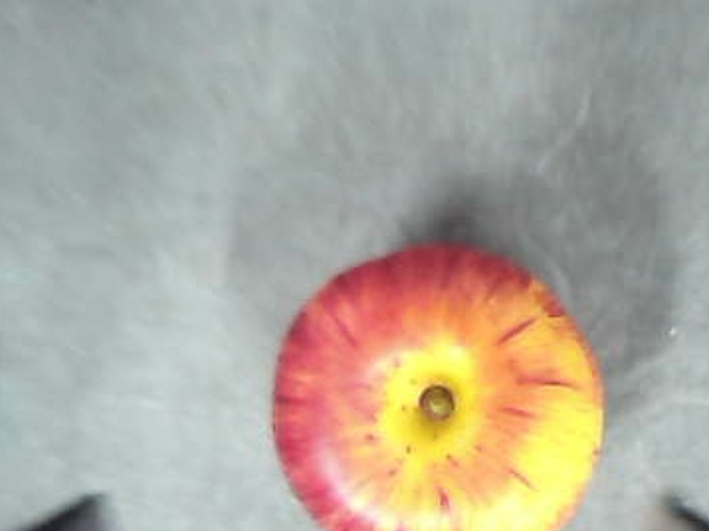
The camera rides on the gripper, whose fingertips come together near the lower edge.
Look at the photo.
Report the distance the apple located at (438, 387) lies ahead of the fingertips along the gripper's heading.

49 mm in the pointing direction.

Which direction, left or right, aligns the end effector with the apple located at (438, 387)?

That's right.

